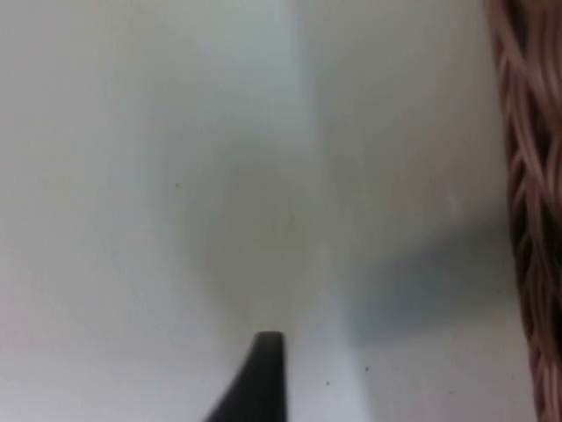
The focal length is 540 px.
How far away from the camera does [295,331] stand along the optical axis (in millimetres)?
142

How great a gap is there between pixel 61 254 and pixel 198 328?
3.8cm

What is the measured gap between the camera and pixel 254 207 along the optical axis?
0.446ft

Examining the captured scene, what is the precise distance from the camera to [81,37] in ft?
0.42

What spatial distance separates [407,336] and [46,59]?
11.5 centimetres

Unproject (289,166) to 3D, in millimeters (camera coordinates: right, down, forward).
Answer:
(1, -14, 136)

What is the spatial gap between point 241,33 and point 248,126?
0.071ft

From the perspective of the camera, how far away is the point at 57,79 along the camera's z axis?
128 millimetres

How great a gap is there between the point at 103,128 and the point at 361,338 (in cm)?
8.6

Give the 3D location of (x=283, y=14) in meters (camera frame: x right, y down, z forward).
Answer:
(0.000, -0.050, 0.131)

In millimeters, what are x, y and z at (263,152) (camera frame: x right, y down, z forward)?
(-5, -17, 134)

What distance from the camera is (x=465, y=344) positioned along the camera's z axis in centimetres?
15.2

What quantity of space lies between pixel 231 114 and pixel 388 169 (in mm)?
43

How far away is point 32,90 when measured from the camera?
128 millimetres

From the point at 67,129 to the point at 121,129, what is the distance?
0.01 m

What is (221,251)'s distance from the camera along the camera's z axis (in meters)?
0.14

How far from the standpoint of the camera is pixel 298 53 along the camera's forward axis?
0.13 metres

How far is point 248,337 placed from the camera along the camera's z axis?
0.14 meters
